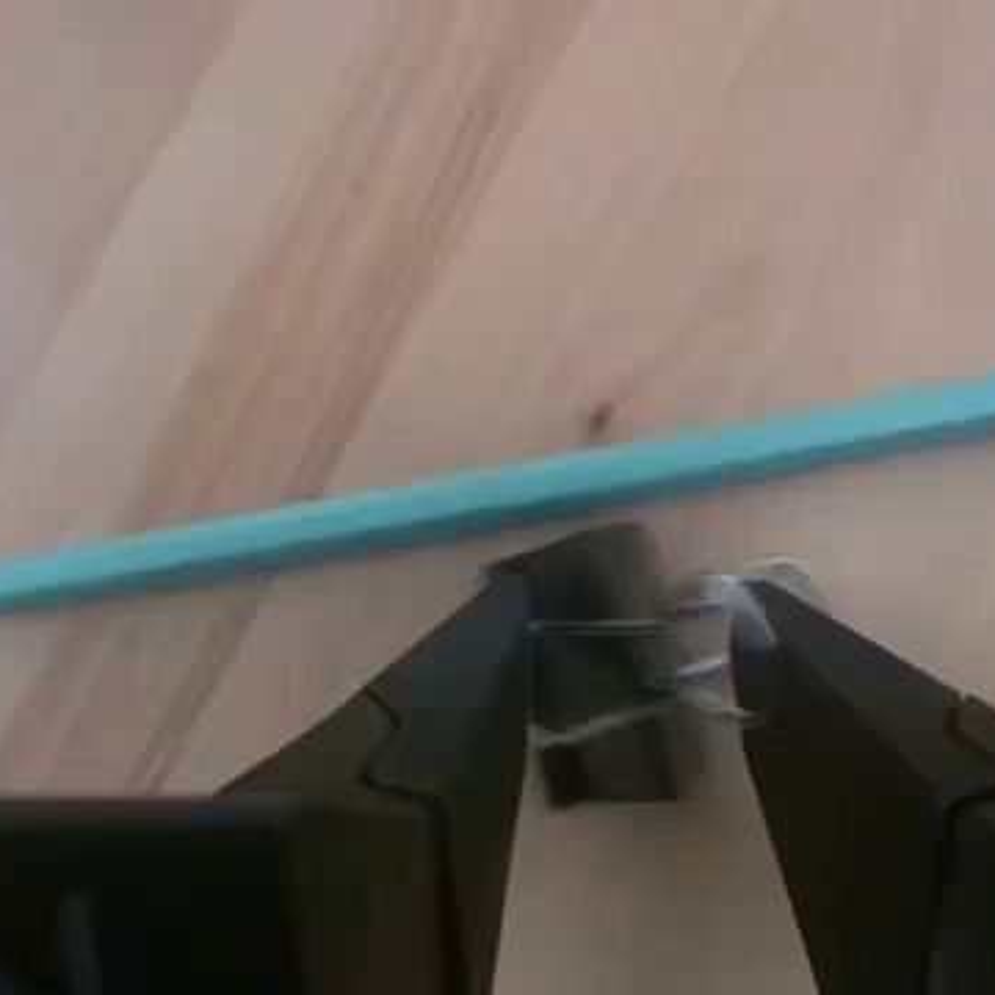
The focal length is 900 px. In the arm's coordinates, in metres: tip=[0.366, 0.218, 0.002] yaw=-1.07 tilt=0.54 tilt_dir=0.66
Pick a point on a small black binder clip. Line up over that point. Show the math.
Small black binder clip: pixel (601, 703)
Where the gripper would land: (632, 649)
Error right in the image ≈ -0.004 m
Error up in the image ≈ -0.007 m
Image right, in the arm's axes = (cos(yaw), sin(yaw)) = (cos(-1.07), sin(-1.07)) = (0.480, -0.877)
Image up, in the arm's axes = (-sin(yaw), cos(yaw)) = (0.877, 0.480)
Move = error right × image right + error up × image up = -0.004 × (0.480, -0.877) + (-0.007) × (0.877, 0.480) = (-0.008, 0.000) m
Goal = tip + move = (0.366, 0.218) + (-0.008, 0.000) = (0.358, 0.218) m
Length of the move = √((-0.008)² + 0.000²) = 0.008 m
Already lined up (within 0.02 m)? 0.008 < 0.02, so yes
